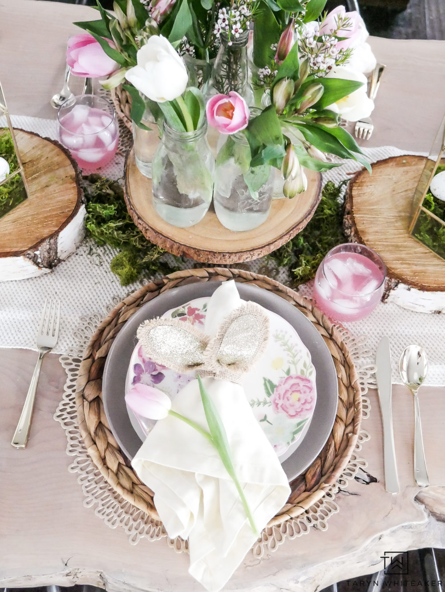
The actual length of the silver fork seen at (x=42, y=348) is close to 0.19 m.
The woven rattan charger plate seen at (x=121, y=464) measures 0.33 m across.
